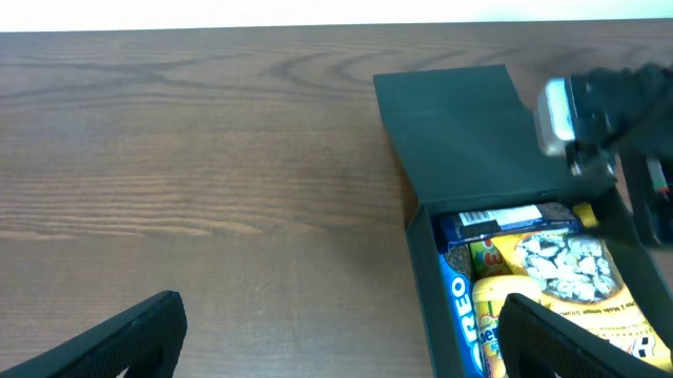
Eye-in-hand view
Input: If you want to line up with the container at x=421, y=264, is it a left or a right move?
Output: right
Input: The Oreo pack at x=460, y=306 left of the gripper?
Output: no
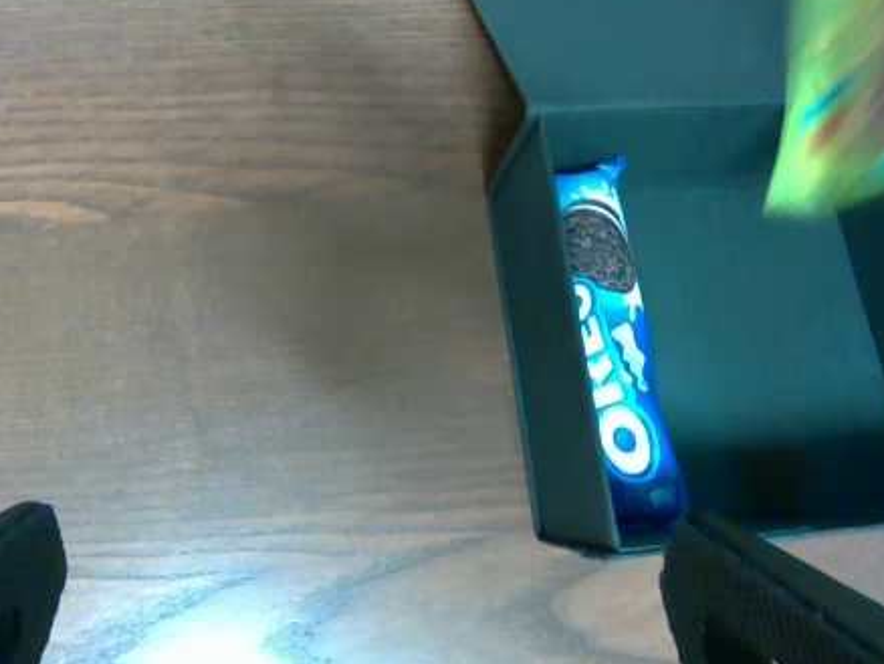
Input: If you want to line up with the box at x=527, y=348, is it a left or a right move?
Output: right
